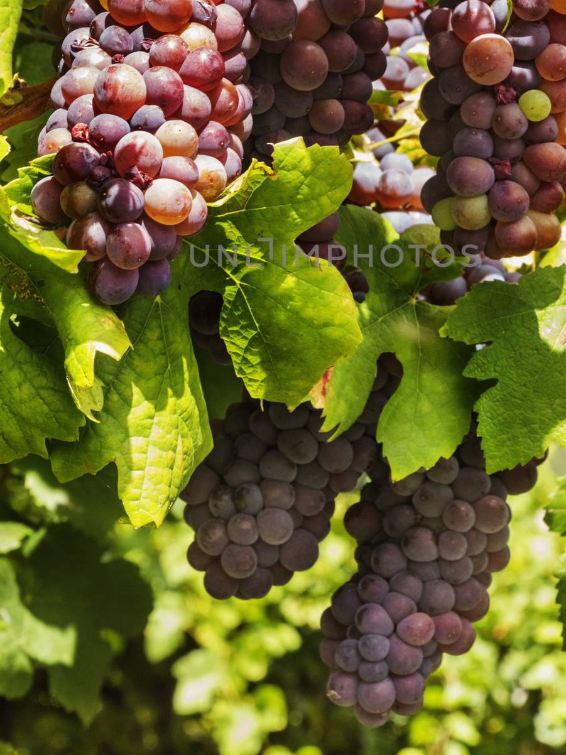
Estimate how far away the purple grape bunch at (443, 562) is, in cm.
126.5
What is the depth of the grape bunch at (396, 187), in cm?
127.6
